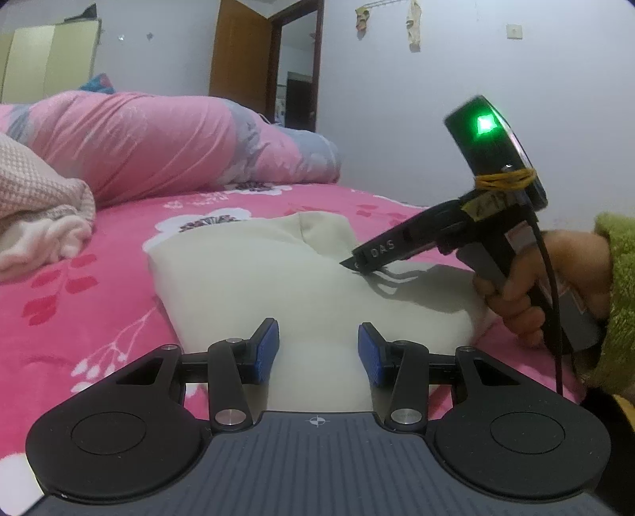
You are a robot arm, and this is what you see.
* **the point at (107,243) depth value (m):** 0.4
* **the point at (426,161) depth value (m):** 1.5
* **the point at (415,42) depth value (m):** 1.3
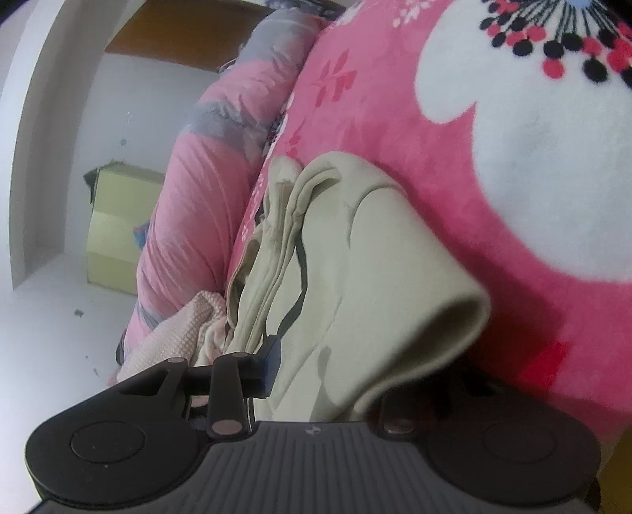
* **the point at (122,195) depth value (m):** 2.0
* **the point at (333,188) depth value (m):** 0.2
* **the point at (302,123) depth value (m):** 0.5
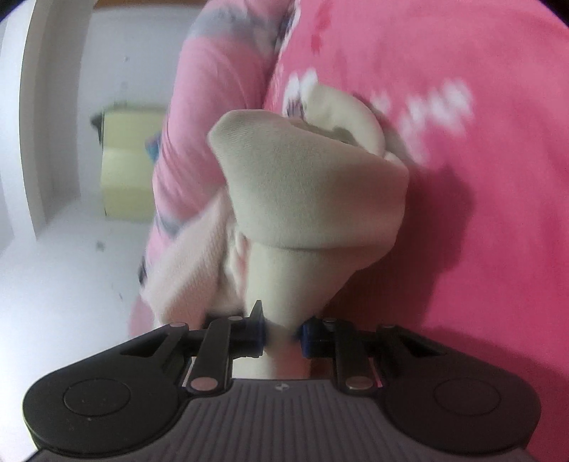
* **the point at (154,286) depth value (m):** 0.7
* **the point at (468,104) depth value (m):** 0.1
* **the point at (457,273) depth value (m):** 0.1
